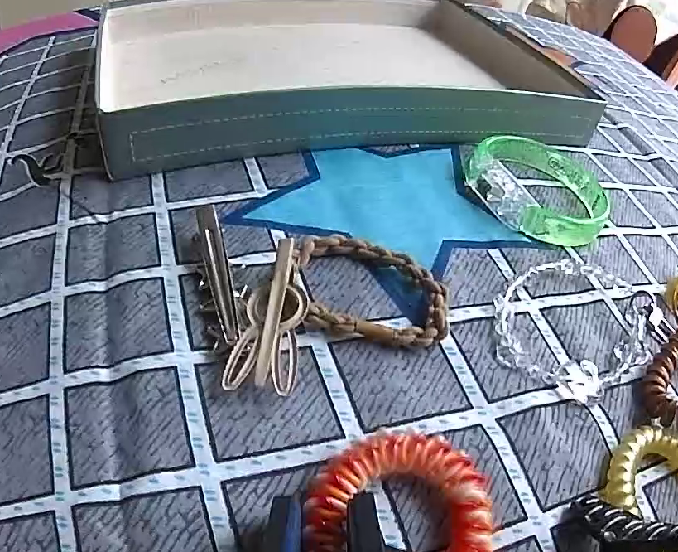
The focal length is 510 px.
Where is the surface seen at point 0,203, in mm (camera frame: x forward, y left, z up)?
(203, 158, 42)

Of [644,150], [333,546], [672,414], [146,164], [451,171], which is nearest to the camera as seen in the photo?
[333,546]

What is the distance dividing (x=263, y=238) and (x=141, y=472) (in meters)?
0.101

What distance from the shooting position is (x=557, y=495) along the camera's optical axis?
0.442 feet

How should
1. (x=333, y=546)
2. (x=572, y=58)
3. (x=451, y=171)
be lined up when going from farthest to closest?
(x=572, y=58) → (x=451, y=171) → (x=333, y=546)

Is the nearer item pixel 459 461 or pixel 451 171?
pixel 459 461

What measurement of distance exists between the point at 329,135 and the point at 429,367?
129 millimetres

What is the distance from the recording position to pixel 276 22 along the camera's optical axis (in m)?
0.383

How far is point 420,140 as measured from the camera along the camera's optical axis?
26.3 cm

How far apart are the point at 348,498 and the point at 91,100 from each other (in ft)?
0.891

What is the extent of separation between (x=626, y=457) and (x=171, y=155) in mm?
215

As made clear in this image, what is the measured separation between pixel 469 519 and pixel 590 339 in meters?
0.100

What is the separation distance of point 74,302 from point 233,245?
63 mm

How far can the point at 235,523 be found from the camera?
11.8 cm

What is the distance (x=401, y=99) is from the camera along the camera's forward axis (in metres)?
0.238

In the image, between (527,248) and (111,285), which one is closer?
(111,285)

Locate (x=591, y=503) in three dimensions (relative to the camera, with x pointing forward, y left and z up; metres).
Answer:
(0.129, -0.077, -0.064)

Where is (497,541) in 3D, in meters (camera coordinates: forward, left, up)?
(0.123, -0.045, -0.072)

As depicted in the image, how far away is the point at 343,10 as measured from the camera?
0.397 m

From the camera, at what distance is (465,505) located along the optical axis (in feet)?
0.400

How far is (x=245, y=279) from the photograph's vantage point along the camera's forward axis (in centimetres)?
18.0

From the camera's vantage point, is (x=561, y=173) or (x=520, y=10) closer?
(x=561, y=173)

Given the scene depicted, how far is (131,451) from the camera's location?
12.8cm
